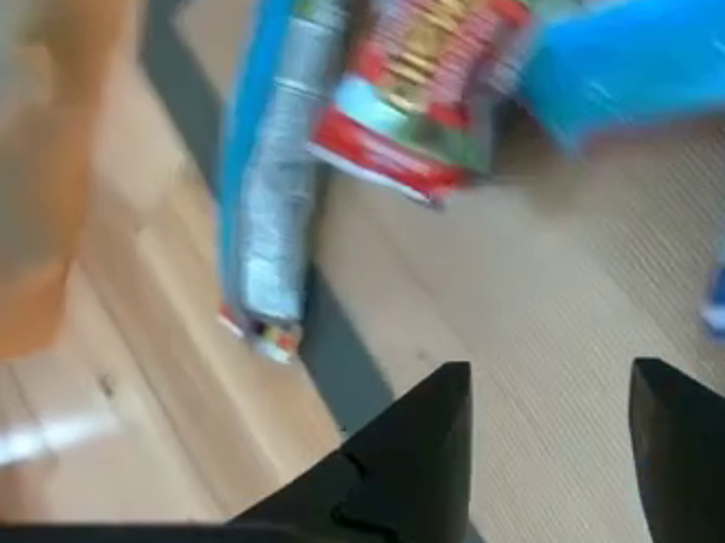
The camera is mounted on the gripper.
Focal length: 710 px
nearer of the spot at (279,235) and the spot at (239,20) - the spot at (279,235)
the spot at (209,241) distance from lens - 27.1 centimeters
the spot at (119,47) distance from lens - 30.9 centimeters
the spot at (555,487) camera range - 18.3 centimeters
